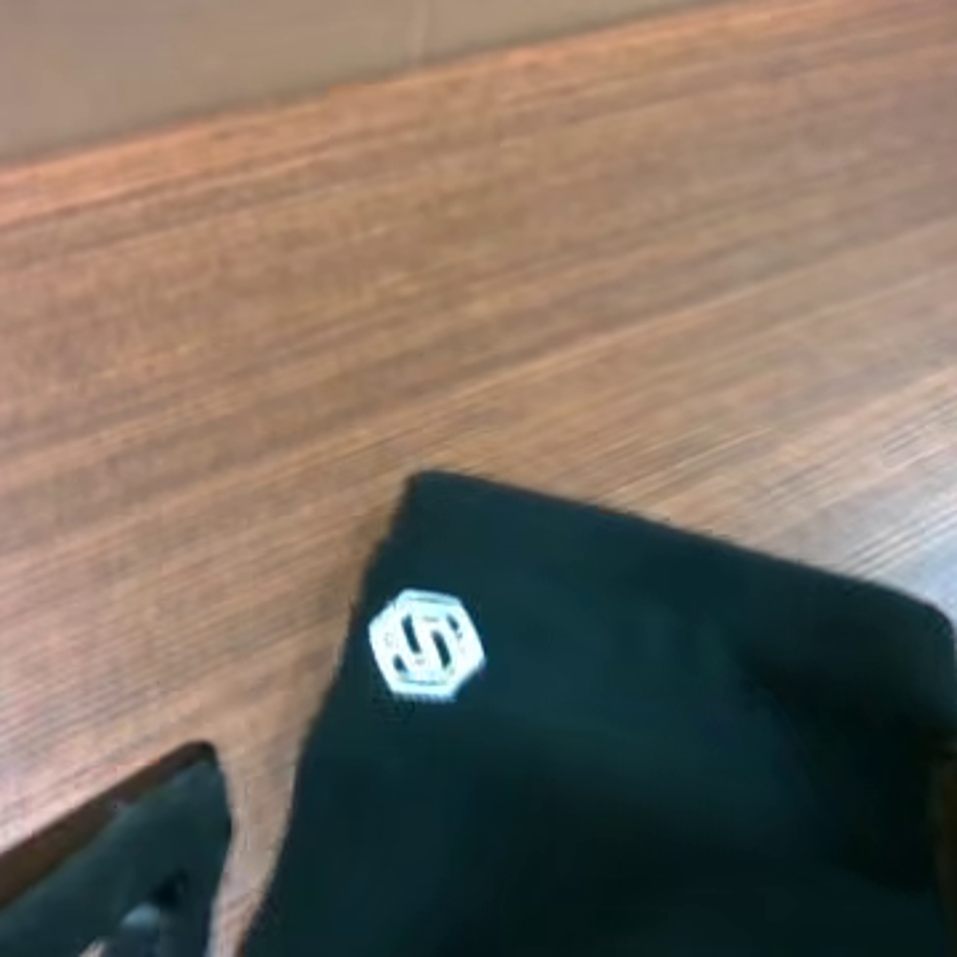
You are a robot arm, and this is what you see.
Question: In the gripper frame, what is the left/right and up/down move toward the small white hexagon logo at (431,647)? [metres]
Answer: 0.027 m left, 0.023 m down.

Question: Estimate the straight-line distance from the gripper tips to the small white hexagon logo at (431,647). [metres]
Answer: 0.066 m.

